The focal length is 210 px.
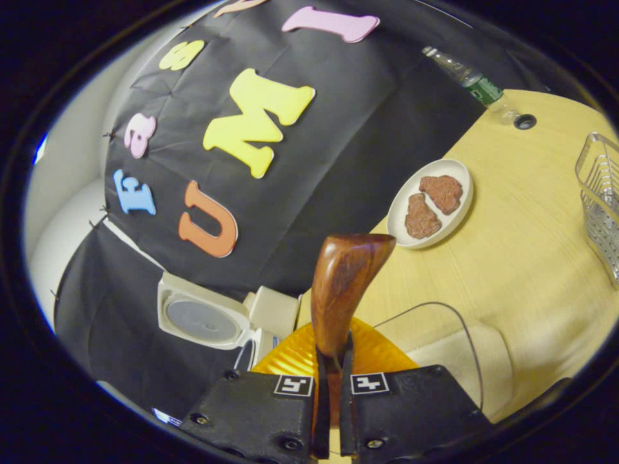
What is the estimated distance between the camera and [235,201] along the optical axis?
0.700 meters

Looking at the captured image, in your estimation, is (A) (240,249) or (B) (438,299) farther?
(A) (240,249)

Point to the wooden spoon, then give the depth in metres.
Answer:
(342, 283), 0.082 metres

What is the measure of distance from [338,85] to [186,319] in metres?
0.825

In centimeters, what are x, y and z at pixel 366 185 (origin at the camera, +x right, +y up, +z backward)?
(16.7, 15.6, -57.9)

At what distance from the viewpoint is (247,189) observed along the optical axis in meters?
0.676

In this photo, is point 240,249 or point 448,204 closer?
point 448,204

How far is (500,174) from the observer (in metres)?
0.220

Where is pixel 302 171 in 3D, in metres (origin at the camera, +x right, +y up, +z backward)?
(-0.023, 0.211, -0.612)

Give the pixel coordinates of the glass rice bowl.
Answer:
(464, 361)

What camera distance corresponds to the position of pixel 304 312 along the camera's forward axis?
0.634 meters

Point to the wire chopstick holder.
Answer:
(610,206)

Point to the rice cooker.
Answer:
(206, 319)

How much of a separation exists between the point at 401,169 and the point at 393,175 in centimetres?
3.4

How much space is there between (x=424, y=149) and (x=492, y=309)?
0.501 m

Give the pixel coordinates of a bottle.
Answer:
(471, 80)

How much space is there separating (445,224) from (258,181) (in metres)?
0.571

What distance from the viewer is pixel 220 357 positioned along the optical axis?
84.9 centimetres

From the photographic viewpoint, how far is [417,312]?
0.258 metres

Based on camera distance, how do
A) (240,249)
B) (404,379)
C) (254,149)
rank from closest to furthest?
(404,379), (254,149), (240,249)

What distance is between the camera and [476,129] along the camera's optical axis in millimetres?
311

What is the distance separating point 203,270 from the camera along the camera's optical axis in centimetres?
84.6
